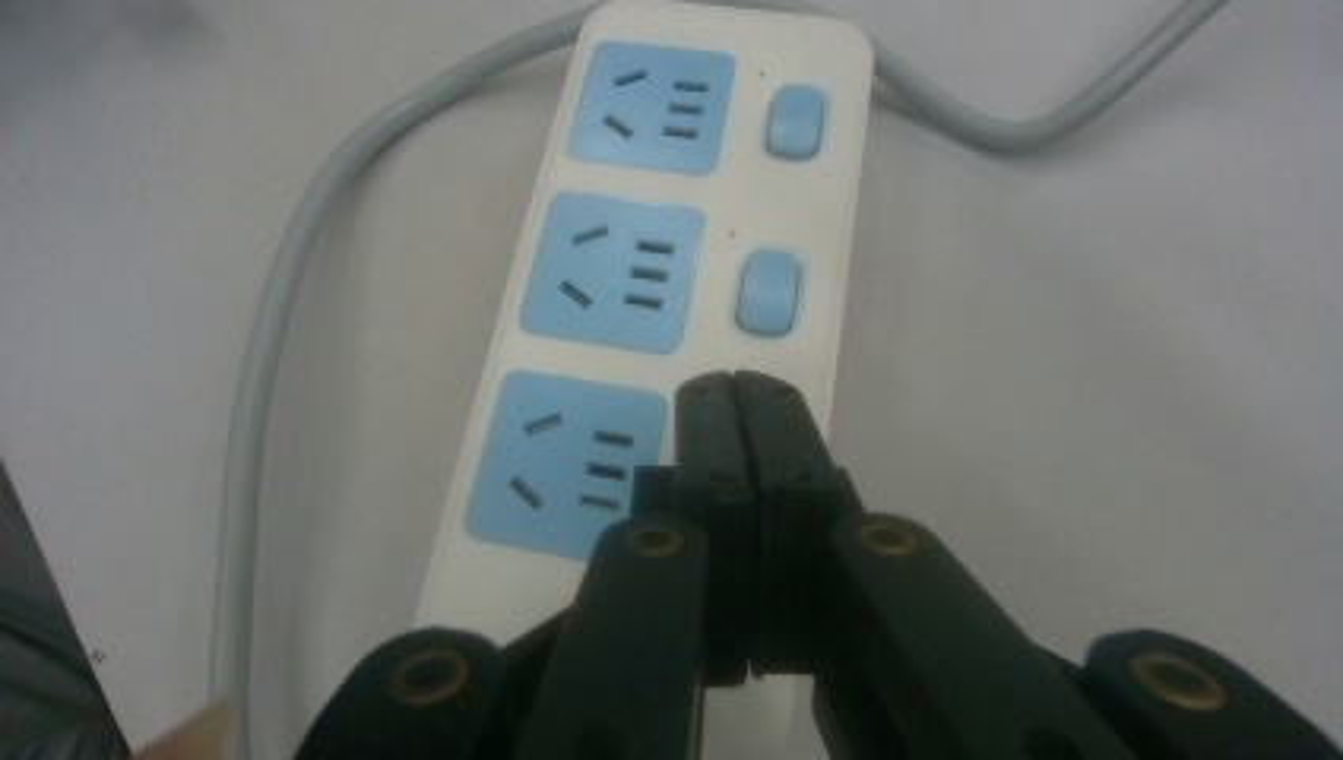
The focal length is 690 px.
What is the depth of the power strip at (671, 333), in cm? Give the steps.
True span ≈ 6.9 cm
Edge pixels: (506, 287), (830, 378)
Span in pixels = √((830 - 506)² + (378 - 287)²) = 337 px
Distance from the camera = focal length · true span / span in pixels = 690 · 6.9 / 337 = 14.1 cm
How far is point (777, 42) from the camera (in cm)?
16.0
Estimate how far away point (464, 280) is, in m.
0.178
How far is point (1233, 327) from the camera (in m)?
0.163
